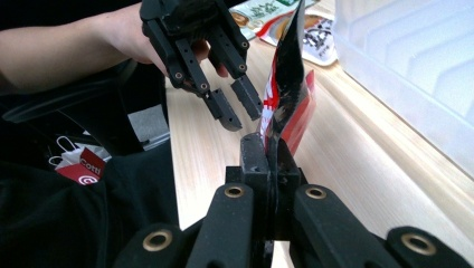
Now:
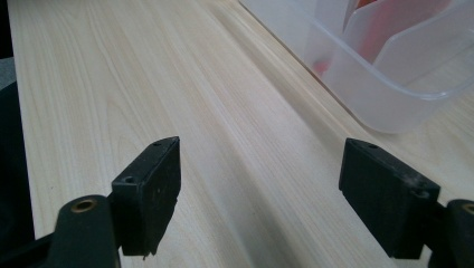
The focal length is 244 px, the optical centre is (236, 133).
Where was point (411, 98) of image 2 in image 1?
out of view
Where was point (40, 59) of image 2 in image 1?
[184, 121]
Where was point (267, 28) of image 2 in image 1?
[376, 96]
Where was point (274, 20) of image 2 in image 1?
[384, 91]
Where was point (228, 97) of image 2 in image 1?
[339, 161]
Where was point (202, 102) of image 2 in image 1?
[314, 163]
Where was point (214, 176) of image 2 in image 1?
hidden
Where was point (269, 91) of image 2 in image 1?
[381, 157]
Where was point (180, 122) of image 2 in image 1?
hidden
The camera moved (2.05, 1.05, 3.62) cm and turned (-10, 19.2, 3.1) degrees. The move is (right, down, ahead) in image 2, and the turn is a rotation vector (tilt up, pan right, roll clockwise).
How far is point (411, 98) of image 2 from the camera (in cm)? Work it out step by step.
Match in image 1: out of view, so can't triangulate
Depth by eye: about 11.4 cm
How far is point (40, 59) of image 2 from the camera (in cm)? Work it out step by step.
Match in image 1: (184, 121)
Lens distortion: small
Corrected for the turn = (184, 121) rotated by (10, -19.2, -3.1) degrees = (83, 78)
Disparity in x = 83 - 40 = 43 px
Pixels from centre = 83 - 236 = -153 px
Depth = (focal length * move right - pixels from centre * move ahead) / disparity = (244 * 2.05 - (-153) * 3.62) / 43 = (500.2 - (-553.86)) / 43 = 1054.06 / 43 = 24.5 cm
